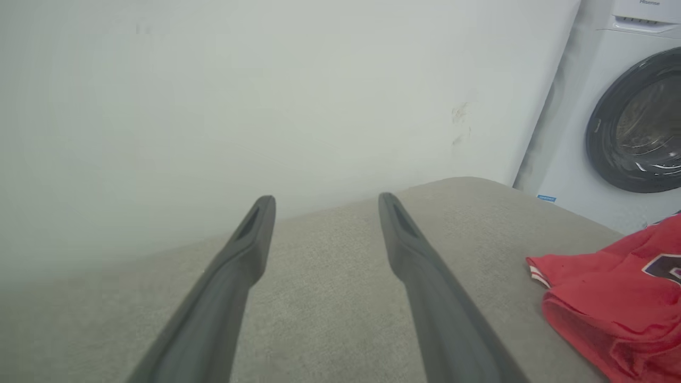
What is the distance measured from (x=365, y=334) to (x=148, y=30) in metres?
0.45

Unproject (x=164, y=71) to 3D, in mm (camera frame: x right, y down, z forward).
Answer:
(-250, -161, 366)

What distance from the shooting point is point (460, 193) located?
0.50 m

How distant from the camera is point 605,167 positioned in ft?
2.79

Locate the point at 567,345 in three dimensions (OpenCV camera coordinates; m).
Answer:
(0.202, 0.144, 0.219)

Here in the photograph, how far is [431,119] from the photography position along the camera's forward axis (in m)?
0.69

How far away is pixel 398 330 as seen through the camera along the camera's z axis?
0.734 feet

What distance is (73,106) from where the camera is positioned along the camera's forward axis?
1.080 ft

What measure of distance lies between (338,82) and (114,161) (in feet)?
1.29

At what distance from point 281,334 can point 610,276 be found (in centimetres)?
33.9

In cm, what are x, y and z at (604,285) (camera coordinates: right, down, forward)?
(27.0, 10.4, 25.0)

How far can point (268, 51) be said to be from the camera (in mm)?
427

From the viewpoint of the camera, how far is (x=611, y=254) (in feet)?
0.98

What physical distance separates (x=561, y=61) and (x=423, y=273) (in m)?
1.16

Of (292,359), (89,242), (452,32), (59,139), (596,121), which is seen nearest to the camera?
(292,359)

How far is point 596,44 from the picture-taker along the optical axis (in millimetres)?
737

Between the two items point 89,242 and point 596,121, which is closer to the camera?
point 89,242

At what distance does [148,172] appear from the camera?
1.328ft

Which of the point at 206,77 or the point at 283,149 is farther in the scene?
the point at 283,149

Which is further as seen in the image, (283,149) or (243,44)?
(283,149)

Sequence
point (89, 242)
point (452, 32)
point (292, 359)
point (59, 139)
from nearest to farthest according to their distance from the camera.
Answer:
point (292, 359), point (59, 139), point (89, 242), point (452, 32)

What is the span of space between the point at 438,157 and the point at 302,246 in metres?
0.57

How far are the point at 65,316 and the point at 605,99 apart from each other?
4.238ft
